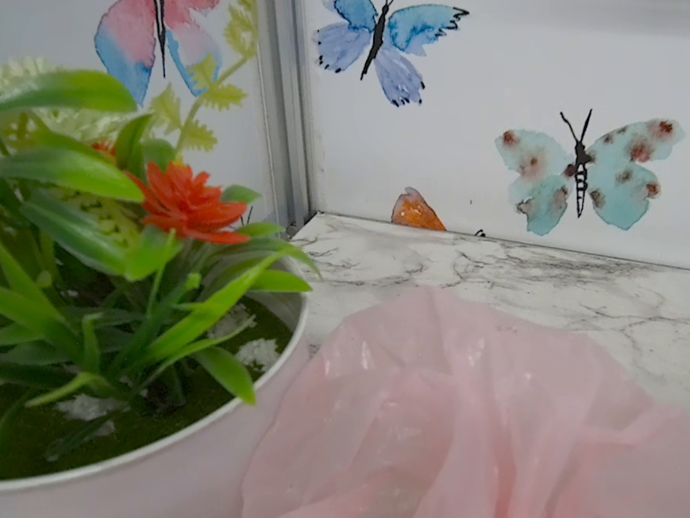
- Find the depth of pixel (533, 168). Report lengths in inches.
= 18.6
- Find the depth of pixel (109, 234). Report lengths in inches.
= 5.0
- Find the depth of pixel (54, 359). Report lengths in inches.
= 5.3
